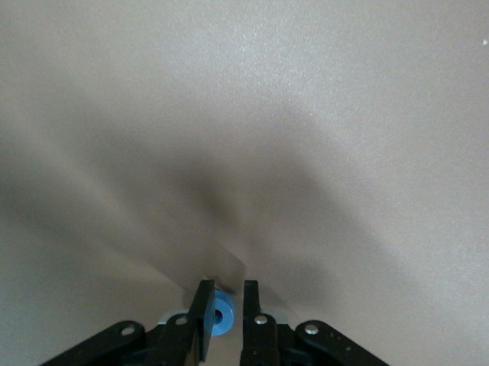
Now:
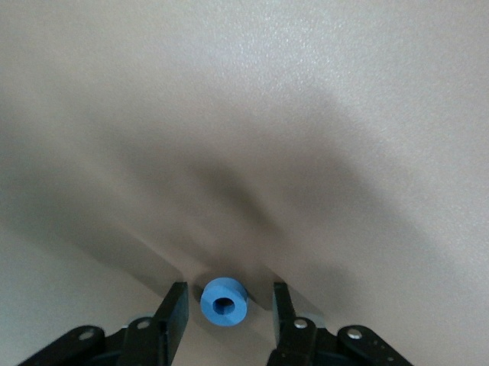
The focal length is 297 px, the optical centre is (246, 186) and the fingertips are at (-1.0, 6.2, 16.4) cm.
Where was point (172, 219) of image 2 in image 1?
[152, 222]
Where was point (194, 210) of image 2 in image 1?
[174, 212]
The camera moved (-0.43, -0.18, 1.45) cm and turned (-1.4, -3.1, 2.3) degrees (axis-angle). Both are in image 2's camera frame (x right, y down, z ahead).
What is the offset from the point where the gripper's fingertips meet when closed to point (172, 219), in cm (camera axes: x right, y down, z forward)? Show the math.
Same point in image 1: (152, 222)
Lens distortion: small
With the camera's turn undone = (152, 222) rotated by (1.4, 3.1, -2.3) degrees = (171, 218)
Shift in x = 171 - 172 = -1 px, too small to triangulate
Depth by eye ≈ 14.8 cm
Right of the camera = (x - centre x) · depth / focal length = (172 - 246) · 14.8 / 297 = -3.7 cm
Down from the camera = (y - centre y) · depth / focal length = (219 - 186) · 14.8 / 297 = 1.6 cm
From the fingertips = (right, down, depth) - fingertips = (-3.7, 1.6, 14.8) - (-1.0, 6.2, 16.4) = (-2.7, -4.6, -1.6) cm
Between the fingers? no
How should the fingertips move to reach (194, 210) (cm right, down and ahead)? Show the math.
Same point in image 1: (174, 212)
Lens distortion: small
With the camera's turn undone = (174, 212) rotated by (1.4, 3.1, -2.3) degrees = (192, 207)
Shift in y = 207 - 210 = -3 px, too small to triangulate
Depth by eye ≈ 14.5 cm
Right of the camera = (x - centre x) · depth / focal length = (194 - 246) · 14.5 / 297 = -2.5 cm
Down from the camera = (y - centre y) · depth / focal length = (210 - 186) · 14.5 / 297 = 1.2 cm
From the fingertips = (right, down, depth) - fingertips = (-2.5, 1.2, 14.5) - (-1.0, 6.2, 16.4) = (-1.5, -5.0, -1.9) cm
Between the fingers? no
